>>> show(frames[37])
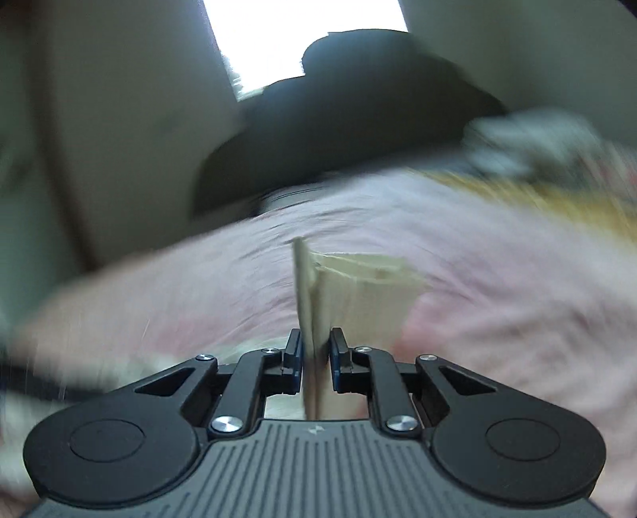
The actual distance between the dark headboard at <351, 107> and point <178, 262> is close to 1237 mm.
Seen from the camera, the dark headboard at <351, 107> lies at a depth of 1385 mm.
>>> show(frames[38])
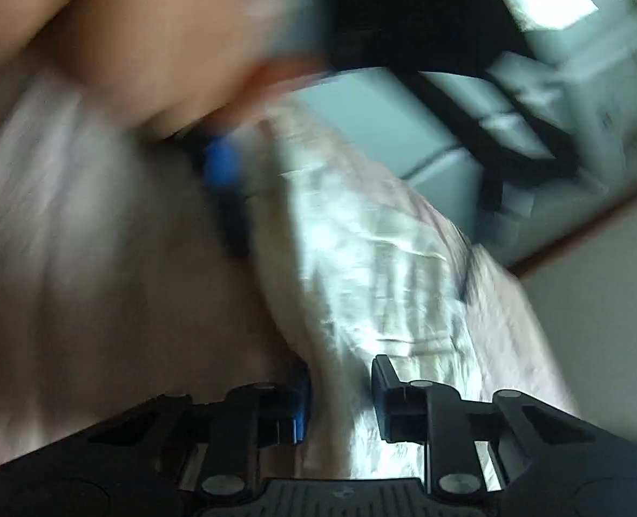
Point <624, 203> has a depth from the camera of 1250 mm.
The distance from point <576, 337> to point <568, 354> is 71 mm.
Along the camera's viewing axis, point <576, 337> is 1242 mm out.
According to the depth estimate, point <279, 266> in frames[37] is 451 mm from the camera.
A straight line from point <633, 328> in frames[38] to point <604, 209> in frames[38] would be 496 mm long.
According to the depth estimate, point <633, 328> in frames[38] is 1102 mm from the camera.
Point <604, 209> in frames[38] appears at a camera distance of 1302 mm.
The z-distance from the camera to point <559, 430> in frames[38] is 66 mm.
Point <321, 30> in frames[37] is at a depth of 1260 mm.
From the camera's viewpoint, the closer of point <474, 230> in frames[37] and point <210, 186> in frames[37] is point <474, 230> in frames[37].
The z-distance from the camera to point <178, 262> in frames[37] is 640 mm.
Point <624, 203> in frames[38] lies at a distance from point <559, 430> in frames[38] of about 1685 mm.
